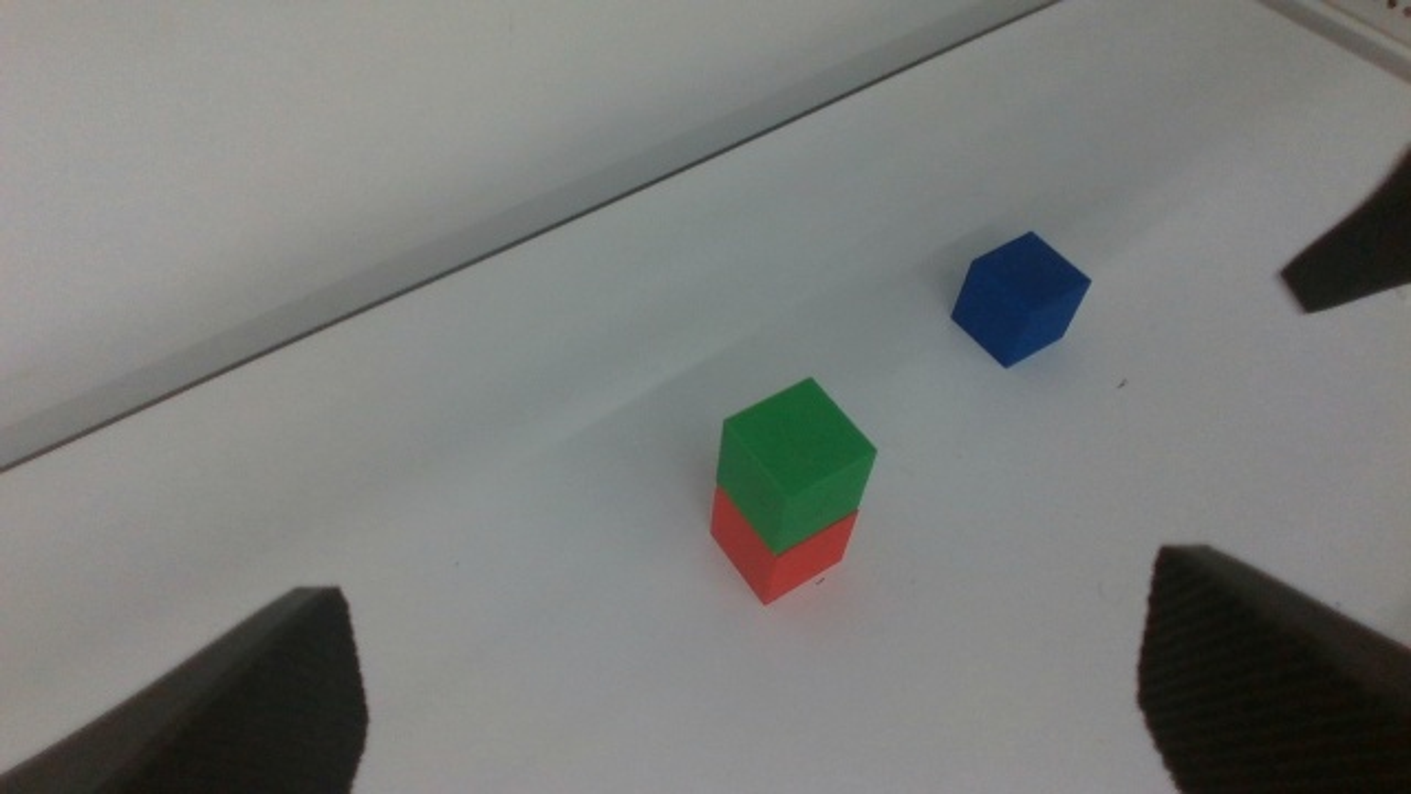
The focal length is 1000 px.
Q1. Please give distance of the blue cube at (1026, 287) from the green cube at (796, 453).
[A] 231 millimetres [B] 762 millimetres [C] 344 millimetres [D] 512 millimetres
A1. A

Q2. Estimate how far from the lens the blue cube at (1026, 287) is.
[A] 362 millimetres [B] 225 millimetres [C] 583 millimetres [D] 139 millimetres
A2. C

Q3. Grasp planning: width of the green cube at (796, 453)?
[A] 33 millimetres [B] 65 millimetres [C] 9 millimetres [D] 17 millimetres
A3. B

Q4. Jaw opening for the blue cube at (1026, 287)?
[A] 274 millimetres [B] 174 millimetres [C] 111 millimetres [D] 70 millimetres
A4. D

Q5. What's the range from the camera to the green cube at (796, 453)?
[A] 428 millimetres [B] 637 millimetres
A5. A

